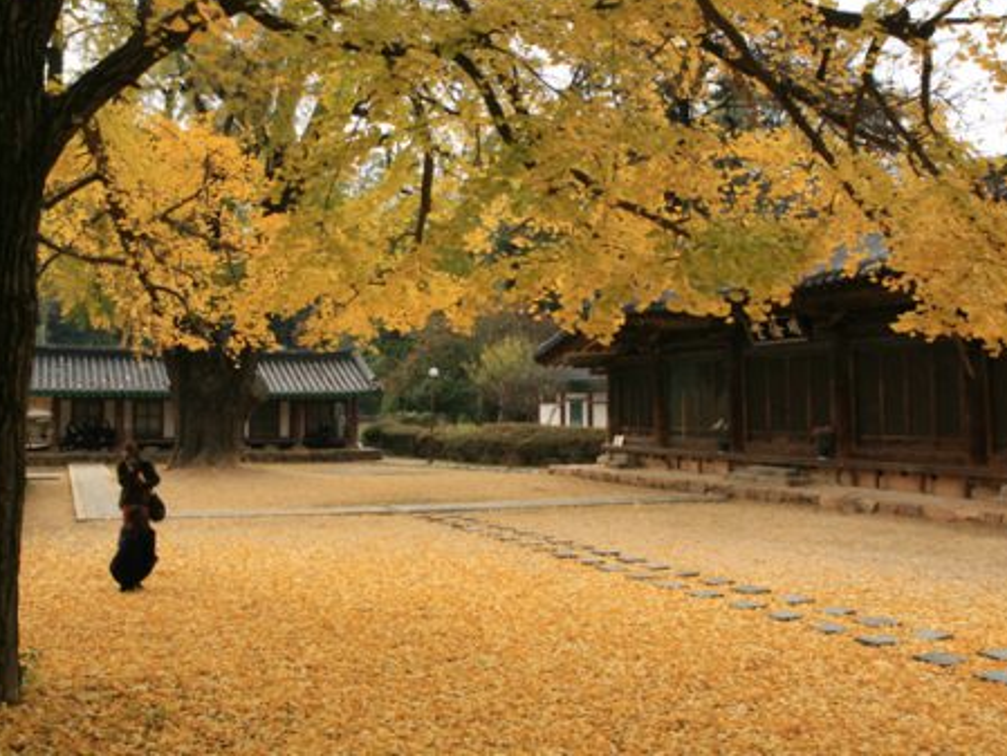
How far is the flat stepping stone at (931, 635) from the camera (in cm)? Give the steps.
Edge pixels: (914, 635), (952, 635)
True span ≈ 26.5 cm
Apparent span = 952 − 914 = 38 px
Focal length ≈ 990 px
Distance from the camera = focal length × true span ÷ apparent span = 990 × 26.5 ÷ 38 = 690.4 cm
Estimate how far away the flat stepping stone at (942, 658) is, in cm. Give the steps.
Edge pixels: (914, 655), (964, 661)
True span ≈ 31.6 cm
Apparent span = √((964 − 914)² + (661 − 655)²) = 50 px
Distance from the camera = focal length × true span ÷ apparent span = 990 × 31.6 ÷ 50 = 625.7 cm
